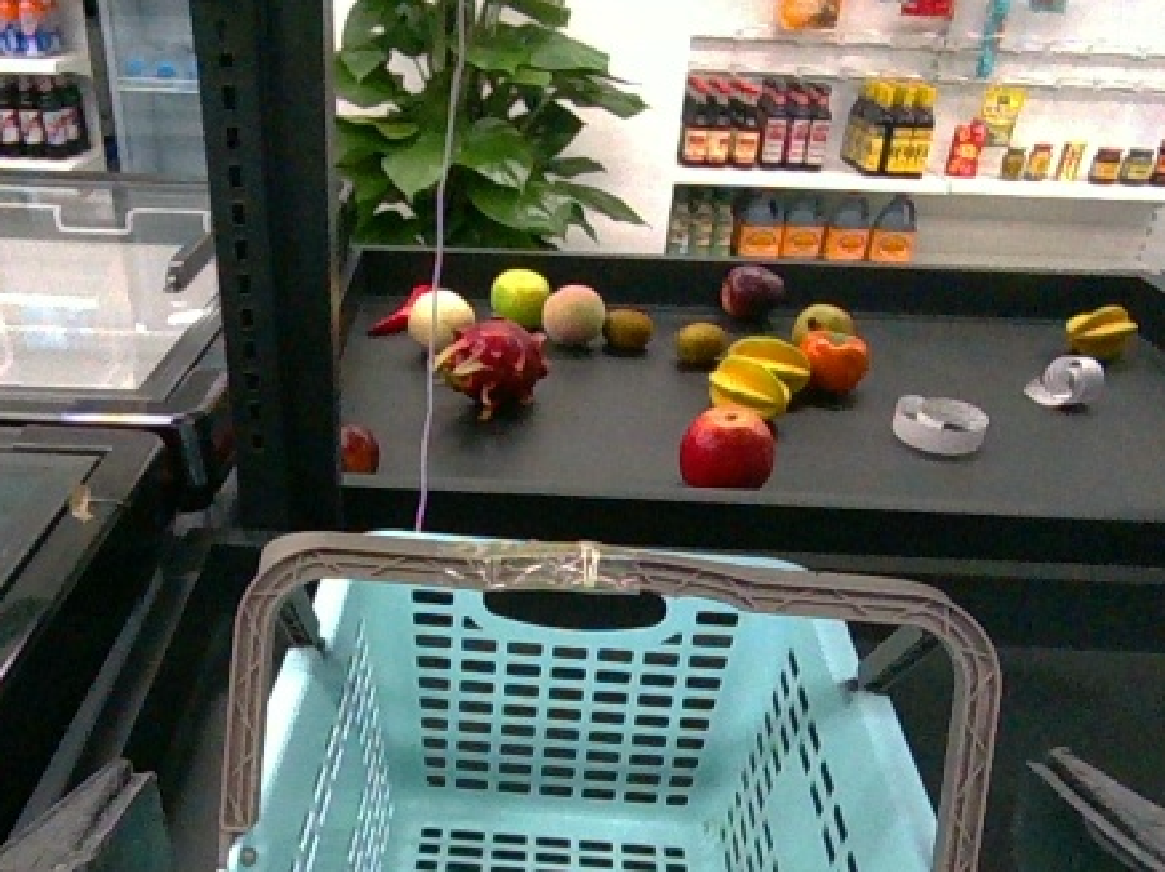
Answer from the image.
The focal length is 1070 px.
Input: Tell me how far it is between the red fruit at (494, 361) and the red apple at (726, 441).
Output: Around 298 mm.
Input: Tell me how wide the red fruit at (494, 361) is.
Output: Around 114 mm.
